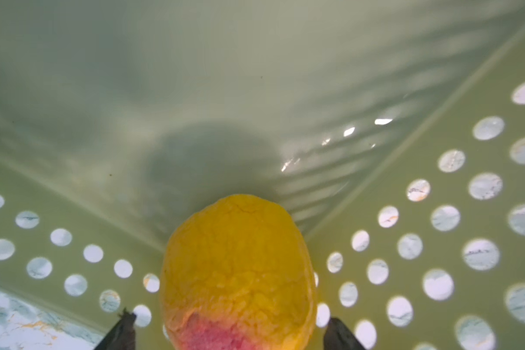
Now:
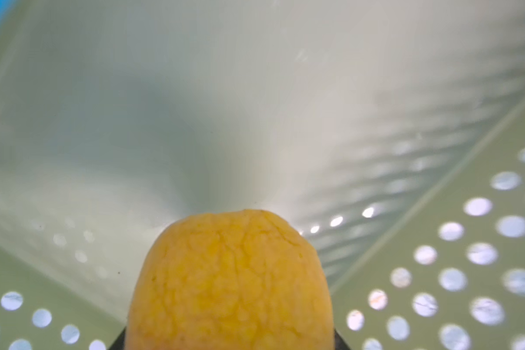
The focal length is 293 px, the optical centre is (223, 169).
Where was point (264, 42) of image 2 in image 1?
out of view
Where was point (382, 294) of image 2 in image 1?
[419, 185]
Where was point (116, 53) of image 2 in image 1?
out of view
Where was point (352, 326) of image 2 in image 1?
[381, 226]
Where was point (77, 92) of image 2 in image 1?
out of view
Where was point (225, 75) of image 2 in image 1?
out of view
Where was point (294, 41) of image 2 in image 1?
out of view
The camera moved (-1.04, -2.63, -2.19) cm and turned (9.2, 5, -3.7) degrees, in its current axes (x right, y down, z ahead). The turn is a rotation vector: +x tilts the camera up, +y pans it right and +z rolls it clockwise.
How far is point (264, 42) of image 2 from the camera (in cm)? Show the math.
Same point in image 1: out of view, so can't triangulate
Depth ≈ 12.0 cm
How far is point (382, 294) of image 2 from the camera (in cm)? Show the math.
Same point in image 1: (419, 185)
Lens distortion: small, but non-square pixels can throw off triangulation
Depth ≈ 13.7 cm
